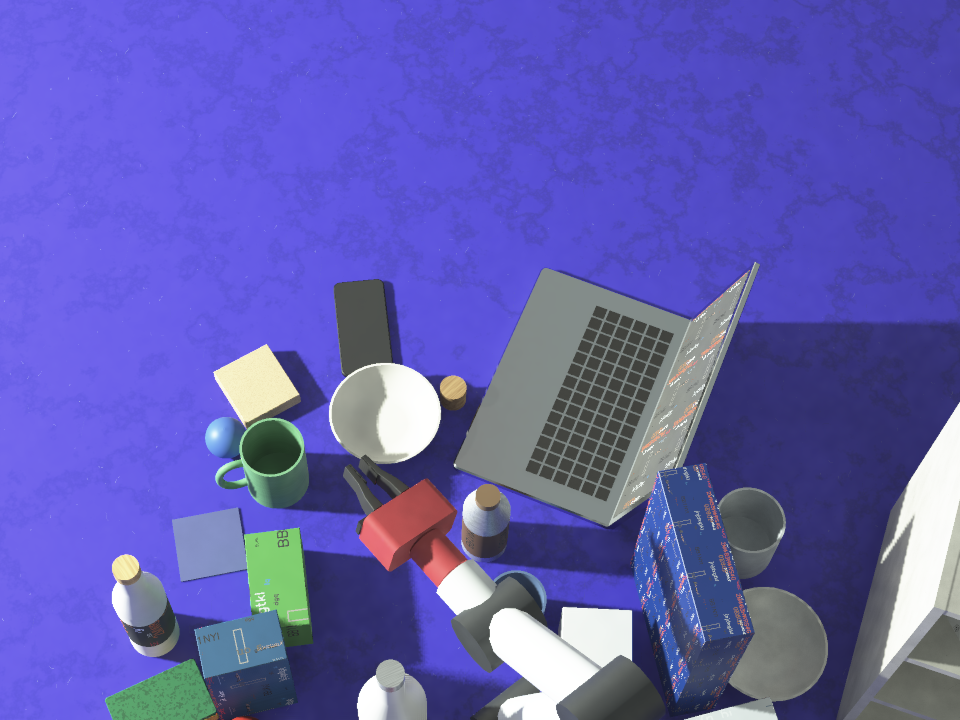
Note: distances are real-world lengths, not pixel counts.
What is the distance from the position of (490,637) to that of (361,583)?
40.9 centimetres

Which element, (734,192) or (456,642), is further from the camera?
(734,192)

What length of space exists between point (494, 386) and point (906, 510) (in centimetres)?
55.0

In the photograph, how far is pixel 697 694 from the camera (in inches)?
78.33

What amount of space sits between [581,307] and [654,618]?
46.3 centimetres

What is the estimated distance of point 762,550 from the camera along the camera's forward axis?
2.066m

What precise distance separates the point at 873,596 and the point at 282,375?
80.1 centimetres

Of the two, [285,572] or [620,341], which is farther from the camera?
[620,341]

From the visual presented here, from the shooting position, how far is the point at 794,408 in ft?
7.403

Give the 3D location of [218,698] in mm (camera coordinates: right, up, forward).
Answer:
(-300, -389, 1960)

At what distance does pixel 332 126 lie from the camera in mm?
2442

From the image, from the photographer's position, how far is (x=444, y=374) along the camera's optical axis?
2.265 meters

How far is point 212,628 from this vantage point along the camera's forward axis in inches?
75.31

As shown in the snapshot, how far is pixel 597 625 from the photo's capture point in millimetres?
2021

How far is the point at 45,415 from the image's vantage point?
222.1 centimetres

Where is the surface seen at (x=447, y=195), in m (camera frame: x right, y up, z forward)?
(-0.046, 0.231, 2.394)

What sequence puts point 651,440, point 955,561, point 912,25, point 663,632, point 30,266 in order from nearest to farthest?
1. point 955,561
2. point 663,632
3. point 651,440
4. point 30,266
5. point 912,25
